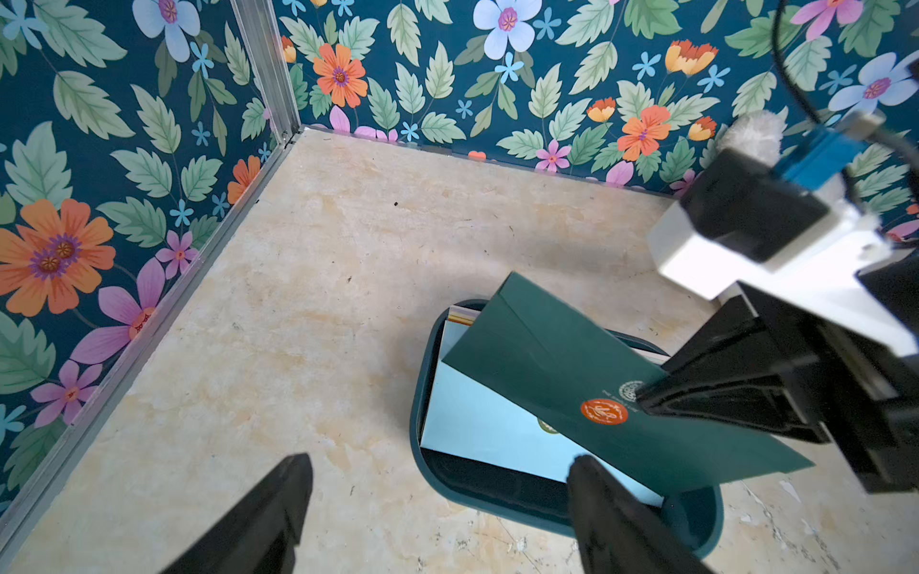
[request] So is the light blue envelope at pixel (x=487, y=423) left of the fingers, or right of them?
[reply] Right.
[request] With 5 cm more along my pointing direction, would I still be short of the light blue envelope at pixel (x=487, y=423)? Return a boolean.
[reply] True
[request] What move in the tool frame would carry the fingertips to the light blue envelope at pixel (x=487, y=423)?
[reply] 3.3 cm right, 11.4 cm down, 11.8 cm forward.
